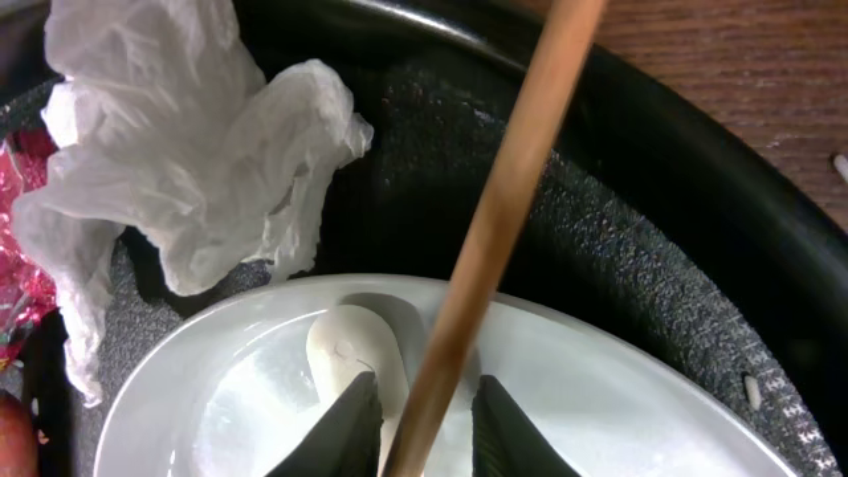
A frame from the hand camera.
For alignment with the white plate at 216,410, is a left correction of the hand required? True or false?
True.
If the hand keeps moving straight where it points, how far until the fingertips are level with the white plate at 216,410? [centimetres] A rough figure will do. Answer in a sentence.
The along-axis distance from the fingertips to the white plate at 216,410 works out to 2 cm.
